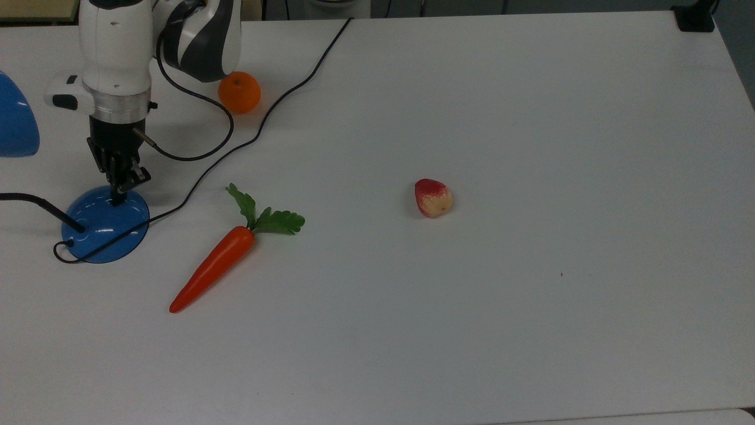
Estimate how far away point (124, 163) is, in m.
0.792
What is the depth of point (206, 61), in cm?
72.9
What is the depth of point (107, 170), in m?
0.834
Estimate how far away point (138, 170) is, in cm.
79.9
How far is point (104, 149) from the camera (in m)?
0.762
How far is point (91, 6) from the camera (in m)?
0.626
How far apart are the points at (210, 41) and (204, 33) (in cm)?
1.3
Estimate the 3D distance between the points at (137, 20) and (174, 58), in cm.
9.2
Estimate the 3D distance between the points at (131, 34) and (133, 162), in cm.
21.3
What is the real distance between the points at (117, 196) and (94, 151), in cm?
8.0
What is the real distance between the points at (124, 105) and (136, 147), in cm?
8.7
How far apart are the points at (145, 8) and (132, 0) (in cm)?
1.8
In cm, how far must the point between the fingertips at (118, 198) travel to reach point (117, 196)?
1.6
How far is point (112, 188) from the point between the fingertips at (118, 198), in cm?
2.8
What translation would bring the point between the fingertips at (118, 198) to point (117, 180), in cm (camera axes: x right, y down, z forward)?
2.1, -2.6, -4.9
